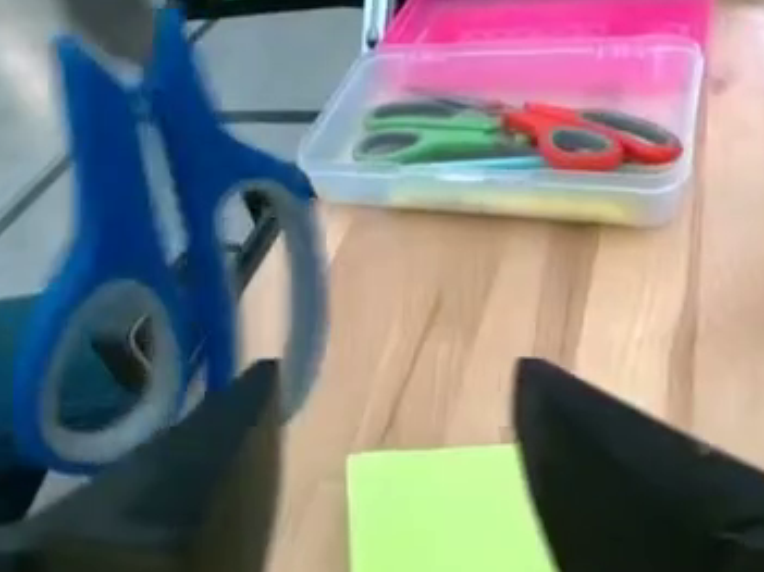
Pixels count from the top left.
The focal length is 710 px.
Viewed through the wrist-mounted camera, the scissors at <131, 242> are displaced vertically from the gripper's boresight by 0.4 inches up.
To bring the tool in line with the scissors at <131, 242>, nudge it left.
The approach-axis offset between the TCP and the scissors at <131, 242> is 1.5 inches.
